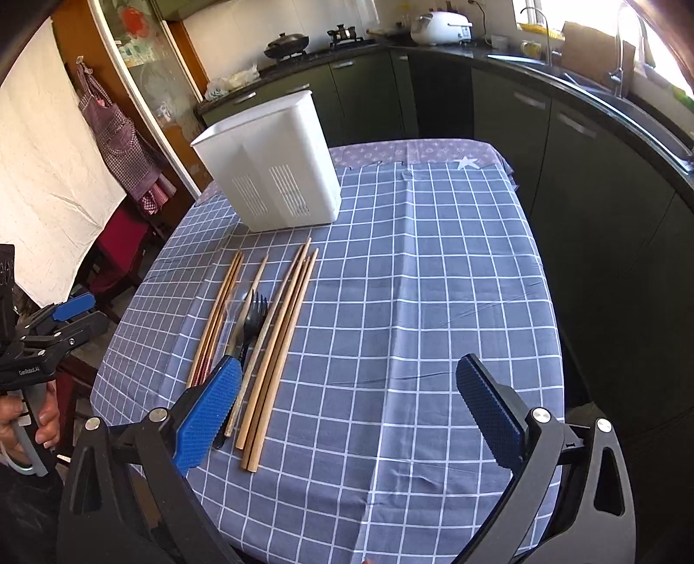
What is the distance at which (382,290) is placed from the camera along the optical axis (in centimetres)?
25.3

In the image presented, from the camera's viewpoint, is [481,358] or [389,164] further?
[389,164]

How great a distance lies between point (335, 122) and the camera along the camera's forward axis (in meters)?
1.561

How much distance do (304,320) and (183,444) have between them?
7.71 inches

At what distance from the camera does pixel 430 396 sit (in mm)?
186

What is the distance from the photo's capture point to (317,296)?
0.879 feet

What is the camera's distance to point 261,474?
17.6 centimetres

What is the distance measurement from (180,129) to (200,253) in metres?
1.272

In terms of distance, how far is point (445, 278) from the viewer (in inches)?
9.55

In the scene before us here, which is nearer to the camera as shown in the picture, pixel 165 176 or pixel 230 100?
pixel 165 176

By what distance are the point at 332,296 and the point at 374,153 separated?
0.919ft

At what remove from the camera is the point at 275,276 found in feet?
0.984

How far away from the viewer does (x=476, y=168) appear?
0.328 m

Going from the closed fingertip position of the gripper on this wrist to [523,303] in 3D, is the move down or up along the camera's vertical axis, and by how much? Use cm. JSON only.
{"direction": "up", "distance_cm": 2.1}

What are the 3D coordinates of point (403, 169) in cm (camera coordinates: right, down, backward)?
(8.5, -16.9, -35.7)

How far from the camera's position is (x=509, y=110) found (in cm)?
59.5

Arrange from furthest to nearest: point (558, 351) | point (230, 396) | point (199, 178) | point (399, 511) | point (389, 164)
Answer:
point (199, 178) → point (389, 164) → point (558, 351) → point (399, 511) → point (230, 396)

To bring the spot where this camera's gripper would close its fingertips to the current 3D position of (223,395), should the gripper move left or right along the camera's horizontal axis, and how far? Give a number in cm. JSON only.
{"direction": "left", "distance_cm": 5.0}

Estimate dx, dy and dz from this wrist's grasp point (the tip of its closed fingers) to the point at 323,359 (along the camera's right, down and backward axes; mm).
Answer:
(-19, 28, -98)

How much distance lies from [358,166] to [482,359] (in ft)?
1.096

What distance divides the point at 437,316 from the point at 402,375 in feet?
0.198

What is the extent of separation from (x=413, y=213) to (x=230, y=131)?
0.735ft

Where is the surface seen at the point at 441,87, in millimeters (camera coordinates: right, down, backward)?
(444, -913, -917)

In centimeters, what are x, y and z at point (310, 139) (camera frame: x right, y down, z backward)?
(-3.3, -14.3, -23.2)

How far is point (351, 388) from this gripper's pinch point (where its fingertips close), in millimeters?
90

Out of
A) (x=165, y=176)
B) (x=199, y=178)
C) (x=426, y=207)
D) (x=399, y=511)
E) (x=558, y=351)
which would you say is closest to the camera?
(x=399, y=511)
